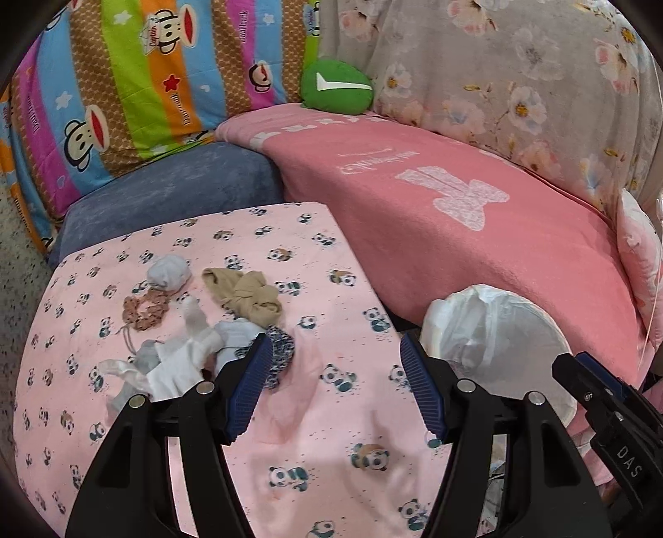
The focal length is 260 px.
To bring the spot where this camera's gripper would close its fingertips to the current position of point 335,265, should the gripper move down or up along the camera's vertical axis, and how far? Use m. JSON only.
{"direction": "up", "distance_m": 0.043}

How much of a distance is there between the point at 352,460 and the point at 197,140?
3.597 feet

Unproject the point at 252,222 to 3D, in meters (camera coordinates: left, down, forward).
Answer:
(0.148, -0.087, 0.425)

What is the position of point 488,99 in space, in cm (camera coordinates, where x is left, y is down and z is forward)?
(-54.8, -62.3, 64.8)

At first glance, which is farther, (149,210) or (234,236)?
(149,210)

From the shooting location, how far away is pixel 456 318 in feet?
1.111

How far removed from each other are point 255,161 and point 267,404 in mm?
677

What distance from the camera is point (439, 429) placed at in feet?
0.209

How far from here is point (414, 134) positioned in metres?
0.817

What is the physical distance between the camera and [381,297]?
0.550 meters

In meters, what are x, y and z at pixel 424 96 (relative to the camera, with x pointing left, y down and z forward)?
(-0.363, -0.733, 0.841)

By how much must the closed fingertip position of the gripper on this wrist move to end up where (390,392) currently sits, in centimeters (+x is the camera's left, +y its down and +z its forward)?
(-5.4, 8.7, 10.2)

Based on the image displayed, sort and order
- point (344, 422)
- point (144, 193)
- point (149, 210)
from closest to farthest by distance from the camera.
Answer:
point (344, 422), point (149, 210), point (144, 193)

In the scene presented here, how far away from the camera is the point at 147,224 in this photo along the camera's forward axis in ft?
1.600

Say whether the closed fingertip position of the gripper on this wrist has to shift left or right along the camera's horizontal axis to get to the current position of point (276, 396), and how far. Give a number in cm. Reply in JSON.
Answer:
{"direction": "left", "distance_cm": 5.8}

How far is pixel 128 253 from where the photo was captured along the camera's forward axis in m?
0.351

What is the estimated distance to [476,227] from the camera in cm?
38.9

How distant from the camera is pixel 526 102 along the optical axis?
0.544 m

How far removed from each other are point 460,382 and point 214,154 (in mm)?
909

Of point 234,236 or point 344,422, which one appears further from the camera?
point 234,236

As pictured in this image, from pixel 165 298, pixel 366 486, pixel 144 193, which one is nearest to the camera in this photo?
pixel 366 486

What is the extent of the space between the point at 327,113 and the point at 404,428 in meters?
1.111

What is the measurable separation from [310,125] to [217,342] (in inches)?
32.07

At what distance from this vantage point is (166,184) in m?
0.577

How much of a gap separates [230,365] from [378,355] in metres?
0.204

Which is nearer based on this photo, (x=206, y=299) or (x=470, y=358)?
(x=206, y=299)

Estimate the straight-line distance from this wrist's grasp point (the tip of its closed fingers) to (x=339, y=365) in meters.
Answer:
0.137
